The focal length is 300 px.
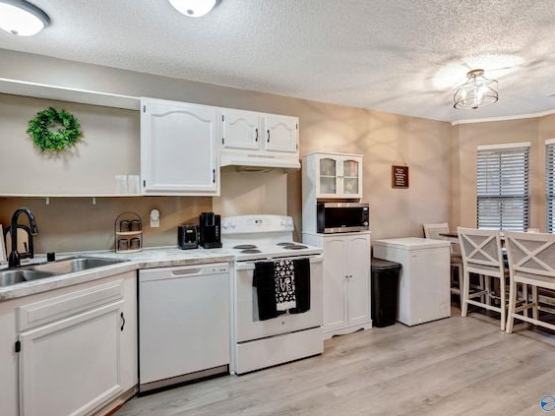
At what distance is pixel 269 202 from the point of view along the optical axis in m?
3.19

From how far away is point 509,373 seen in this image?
2.27 m

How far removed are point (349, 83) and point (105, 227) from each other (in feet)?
8.65

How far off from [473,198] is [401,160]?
128cm

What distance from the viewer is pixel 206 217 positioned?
2685mm

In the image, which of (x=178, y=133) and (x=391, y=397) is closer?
(x=391, y=397)

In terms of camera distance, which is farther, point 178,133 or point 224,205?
point 224,205

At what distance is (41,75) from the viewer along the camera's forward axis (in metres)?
2.42

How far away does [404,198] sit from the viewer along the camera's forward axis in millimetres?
4023

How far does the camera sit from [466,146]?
4.24 meters

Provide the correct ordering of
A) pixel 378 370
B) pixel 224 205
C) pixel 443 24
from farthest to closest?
pixel 224 205, pixel 378 370, pixel 443 24

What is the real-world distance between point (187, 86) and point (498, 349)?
12.4 ft

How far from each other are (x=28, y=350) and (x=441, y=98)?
417 centimetres

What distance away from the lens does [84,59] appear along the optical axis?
97.6 inches

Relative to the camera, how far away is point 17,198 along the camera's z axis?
231cm

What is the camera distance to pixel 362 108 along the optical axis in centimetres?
371

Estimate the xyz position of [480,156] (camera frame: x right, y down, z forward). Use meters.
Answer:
(2.95, -0.74, 4.22)

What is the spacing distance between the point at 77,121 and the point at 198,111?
98 centimetres

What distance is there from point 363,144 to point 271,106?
51.3 inches

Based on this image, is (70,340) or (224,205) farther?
(224,205)

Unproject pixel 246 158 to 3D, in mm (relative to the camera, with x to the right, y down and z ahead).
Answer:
(-281, -452, 2736)

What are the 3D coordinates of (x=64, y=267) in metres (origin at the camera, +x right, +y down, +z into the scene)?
(-1.56, 0.43, 2.23)

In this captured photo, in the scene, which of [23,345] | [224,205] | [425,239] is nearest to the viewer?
[23,345]
